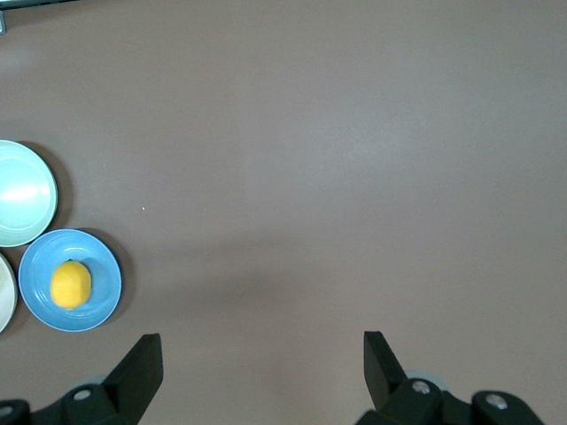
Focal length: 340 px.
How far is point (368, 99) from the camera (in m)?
0.602
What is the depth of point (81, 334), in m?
0.672
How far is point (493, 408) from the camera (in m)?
0.093
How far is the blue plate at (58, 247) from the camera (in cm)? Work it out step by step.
Physical span ≈ 19.5 cm
Opposite edges: (69, 229), (69, 331)
Span in the image = 331 − 229 = 102 px
Depth = focal length × physical span ÷ span in the image = 340 × 19.5 ÷ 102 = 65.0 cm
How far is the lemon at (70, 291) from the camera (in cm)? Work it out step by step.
Physical span ≈ 8.8 cm
Opposite edges: (70, 260), (70, 309)
Span in the image = 309 − 260 = 49 px
Depth = focal length × physical span ÷ span in the image = 340 × 8.8 ÷ 49 = 61.1 cm
